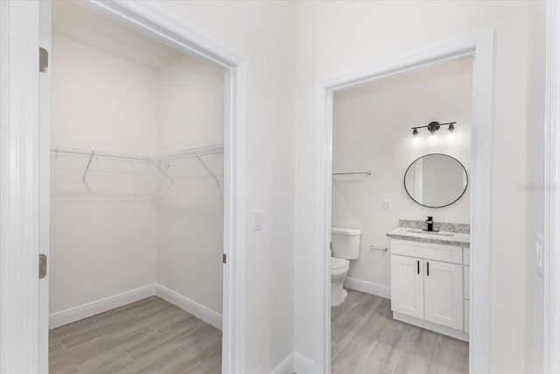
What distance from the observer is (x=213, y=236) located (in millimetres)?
2510

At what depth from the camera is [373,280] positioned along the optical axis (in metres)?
3.26

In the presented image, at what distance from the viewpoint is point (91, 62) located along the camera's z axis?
2660 millimetres

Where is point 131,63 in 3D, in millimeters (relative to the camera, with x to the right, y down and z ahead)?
(-1663, -1383, 2939)

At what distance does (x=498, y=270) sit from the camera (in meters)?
1.18

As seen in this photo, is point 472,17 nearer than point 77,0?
No

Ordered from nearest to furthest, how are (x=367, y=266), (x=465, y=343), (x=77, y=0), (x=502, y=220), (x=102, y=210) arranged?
(x=77, y=0)
(x=502, y=220)
(x=465, y=343)
(x=102, y=210)
(x=367, y=266)

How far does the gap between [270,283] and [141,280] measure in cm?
211

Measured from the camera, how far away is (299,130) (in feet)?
6.22

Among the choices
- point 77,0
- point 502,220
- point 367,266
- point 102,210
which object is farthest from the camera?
point 367,266

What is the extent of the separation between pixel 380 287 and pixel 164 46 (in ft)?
11.8

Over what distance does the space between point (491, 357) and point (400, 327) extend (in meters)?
1.46

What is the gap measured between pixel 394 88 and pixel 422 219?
1558mm

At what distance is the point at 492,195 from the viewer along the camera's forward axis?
1192mm

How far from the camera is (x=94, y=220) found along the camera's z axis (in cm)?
270

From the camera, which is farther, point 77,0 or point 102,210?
point 102,210

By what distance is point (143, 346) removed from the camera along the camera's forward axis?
2.20 m

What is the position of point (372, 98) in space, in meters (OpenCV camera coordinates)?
(1.15, -1.10, 3.28)

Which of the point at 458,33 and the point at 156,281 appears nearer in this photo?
the point at 458,33

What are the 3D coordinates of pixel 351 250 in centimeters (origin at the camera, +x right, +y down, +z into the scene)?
(88, 78, 325)

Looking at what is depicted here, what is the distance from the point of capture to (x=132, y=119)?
9.75 feet

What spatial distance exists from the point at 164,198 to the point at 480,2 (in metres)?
3.12

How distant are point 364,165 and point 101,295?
10.9 feet
